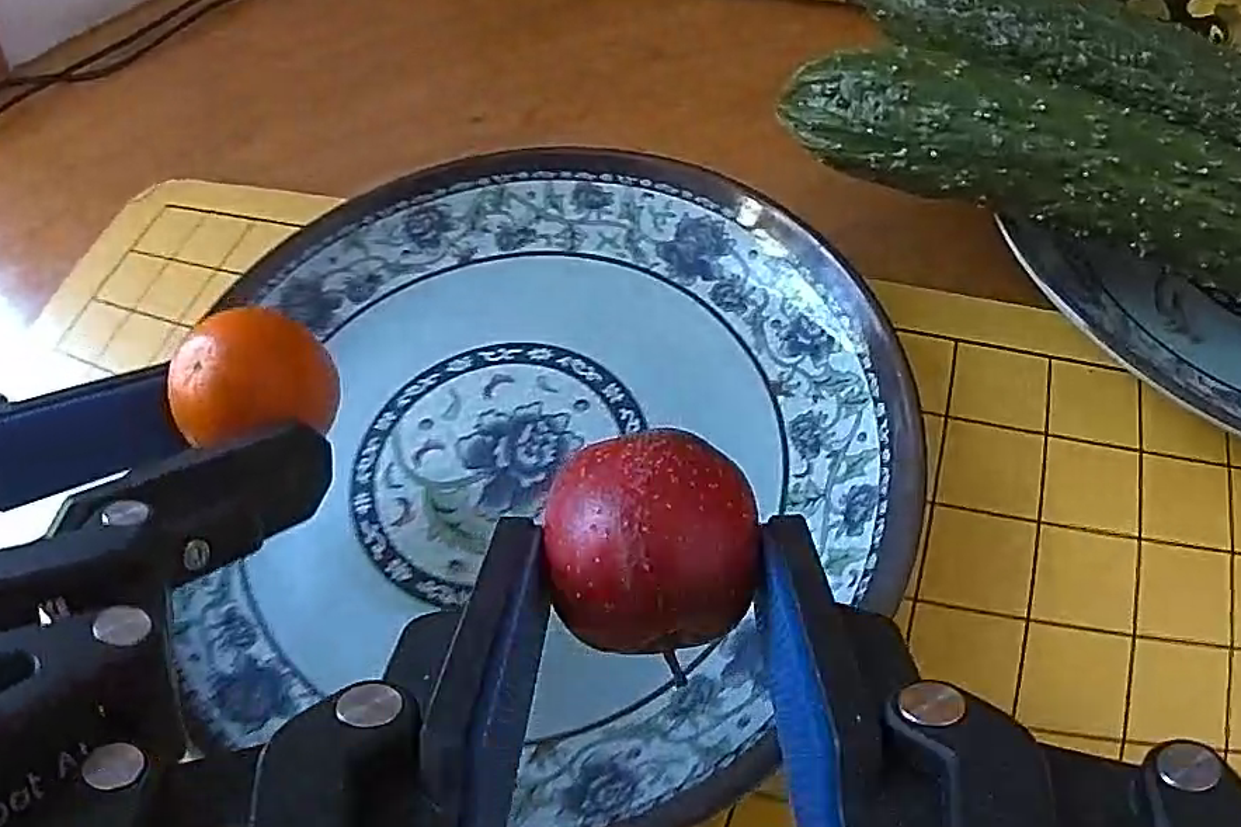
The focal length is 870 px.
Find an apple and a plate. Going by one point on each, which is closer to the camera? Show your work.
Apple: pixel (647, 539), depth ≈ 11.1 cm
Plate: pixel (741, 277), depth ≈ 20.2 cm
Comparison: 11.1 < 20.2
Answer: apple
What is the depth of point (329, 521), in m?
0.175
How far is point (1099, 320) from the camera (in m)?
0.173
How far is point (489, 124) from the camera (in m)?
0.280
